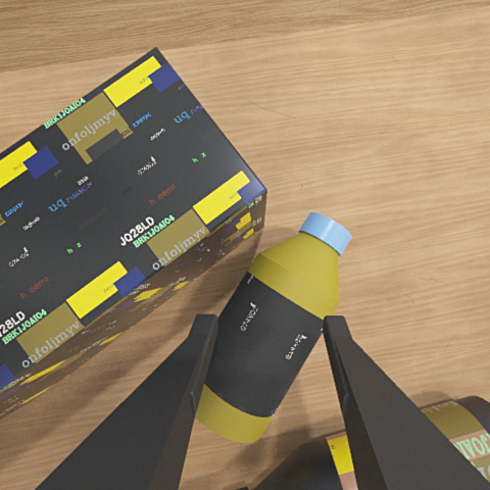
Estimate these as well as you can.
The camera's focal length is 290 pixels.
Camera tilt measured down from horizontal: 85°
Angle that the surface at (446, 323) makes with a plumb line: 90°
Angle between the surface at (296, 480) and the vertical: 25°
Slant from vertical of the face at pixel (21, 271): 90°
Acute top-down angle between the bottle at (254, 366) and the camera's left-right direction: 58°
